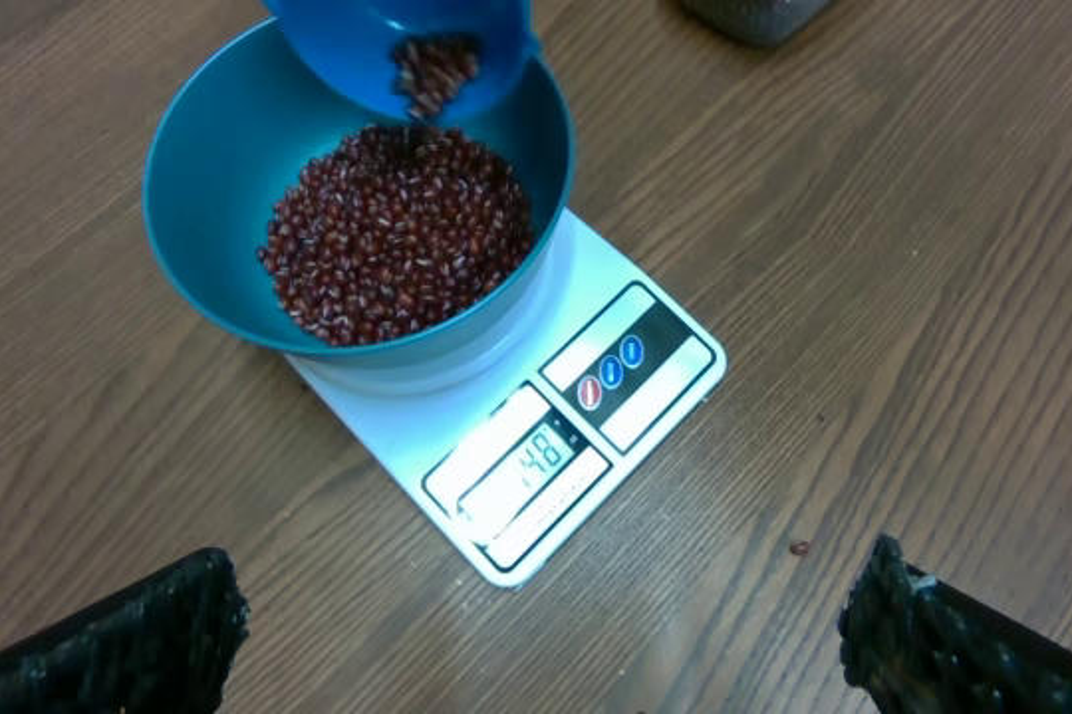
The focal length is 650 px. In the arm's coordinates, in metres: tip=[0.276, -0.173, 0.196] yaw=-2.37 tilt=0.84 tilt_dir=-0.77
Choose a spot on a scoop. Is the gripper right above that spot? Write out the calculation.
Scoop: pixel (344, 32)
Where the gripper would land: (570, 608)
Error right in the picture ≈ -0.096 m
Error up in the picture ≈ 0.228 m
Picture right, in the arm's axes = (cos(yaw), sin(yaw)) = (cos(-2.37), sin(-2.37)) = (-0.717, -0.697)
Picture up, in the arm's axes = (-sin(yaw), cos(yaw)) = (0.697, -0.717)
Move = error right × picture right + error up × picture up = -0.096 × (-0.717, -0.697) + 0.228 × (0.697, -0.717) = (0.228, -0.097) m
Target = tip + move = (0.276, -0.173) + (0.228, -0.097) = (0.504, -0.270) m
Length of the move = √(0.228² + (-0.097)²) = 0.248 m
Lined up (within 0.02 m)? 0.248 ≥ 0.02, so no
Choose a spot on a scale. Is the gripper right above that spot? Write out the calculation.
Scale: pixel (507, 427)
Where the gripper would land: (570, 608)
Error right in the picture ≈ -0.029 m
Error up in the picture ≈ 0.077 m
Picture right, in the arm's axes = (cos(yaw), sin(yaw)) = (cos(-2.37), sin(-2.37)) = (-0.717, -0.697)
Picture up, in the arm's axes = (-sin(yaw), cos(yaw)) = (0.697, -0.717)
Move = error right × picture right + error up × picture up = -0.029 × (-0.717, -0.697) + 0.077 × (0.697, -0.717) = (0.074, -0.035) m
Target = tip + move = (0.276, -0.173) + (0.074, -0.035) = (0.350, -0.208) m
Length of the move = √(0.074² + (-0.035)²) = 0.082 m
Lined up (within 0.02 m)? 0.082 ≥ 0.02, so no
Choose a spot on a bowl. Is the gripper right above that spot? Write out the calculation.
Bowl: pixel (257, 118)
Where the gripper would land: (570, 608)
Error right in the picture ≈ -0.141 m
Error up in the picture ≈ 0.206 m
Picture right, in the arm's axes = (cos(yaw), sin(yaw)) = (cos(-2.37), sin(-2.37)) = (-0.717, -0.697)
Picture up, in the arm's axes = (-sin(yaw), cos(yaw)) = (0.697, -0.717)
Move = error right × picture right + error up × picture up = -0.141 × (-0.717, -0.697) + 0.206 × (0.697, -0.717) = (0.245, -0.049) m
Target = tip + move = (0.276, -0.173) + (0.245, -0.049) = (0.521, -0.222) m
Length of the move = √(0.245² + (-0.049)²) = 0.250 m
Lined up (within 0.02 m)? 0.250 ≥ 0.02, so no
